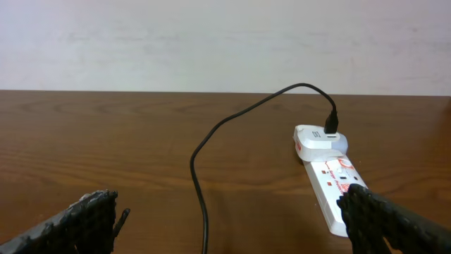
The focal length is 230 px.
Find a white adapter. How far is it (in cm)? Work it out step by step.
Location: (321, 147)
Edges: (312, 185), (354, 168)
Size in pixels = √((354 - 312)² + (185 - 168)²) = 45 px
Actual size ≈ 6.5 cm
Distance = focal length · actual size / size in pixels = 230 · 6.5 / 45 = 33.2 cm
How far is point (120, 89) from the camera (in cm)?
63.7
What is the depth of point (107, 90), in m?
0.641
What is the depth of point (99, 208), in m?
0.083
